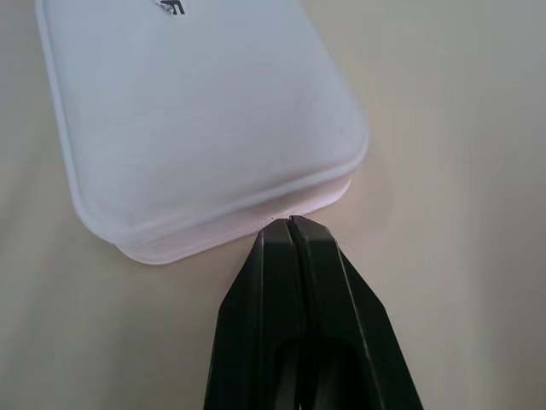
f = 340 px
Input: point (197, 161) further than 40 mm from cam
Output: yes
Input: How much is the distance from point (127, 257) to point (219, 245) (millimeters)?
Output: around 29 mm
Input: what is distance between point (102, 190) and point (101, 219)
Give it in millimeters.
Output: around 8 mm
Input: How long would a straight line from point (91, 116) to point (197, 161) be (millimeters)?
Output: around 36 mm
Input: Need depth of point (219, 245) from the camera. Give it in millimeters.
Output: around 105 mm
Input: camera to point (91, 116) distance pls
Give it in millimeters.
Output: around 98 mm
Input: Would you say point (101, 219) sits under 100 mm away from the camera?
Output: yes
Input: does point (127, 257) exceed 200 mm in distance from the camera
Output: no
